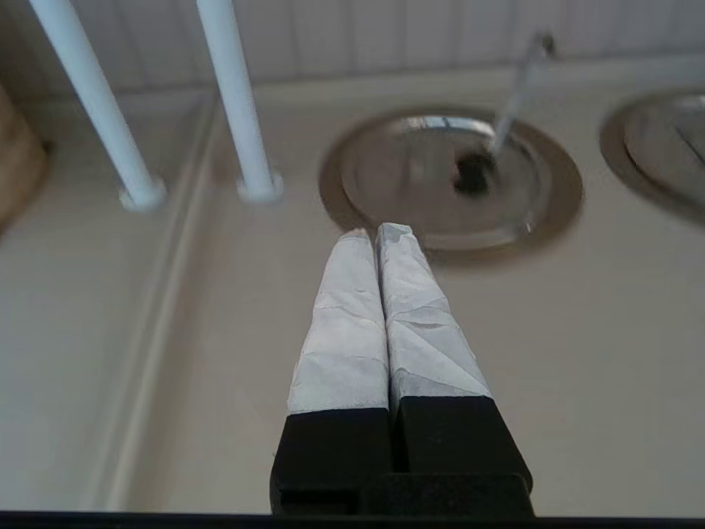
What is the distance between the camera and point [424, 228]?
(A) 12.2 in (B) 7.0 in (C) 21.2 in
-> (C)
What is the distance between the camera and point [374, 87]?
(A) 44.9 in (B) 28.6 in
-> (B)
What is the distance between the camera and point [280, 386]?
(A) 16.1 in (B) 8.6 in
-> (A)
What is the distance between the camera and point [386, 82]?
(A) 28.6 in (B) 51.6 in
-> (A)
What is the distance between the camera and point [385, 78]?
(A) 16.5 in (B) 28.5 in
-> (B)
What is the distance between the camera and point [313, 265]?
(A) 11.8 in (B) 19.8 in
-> (B)
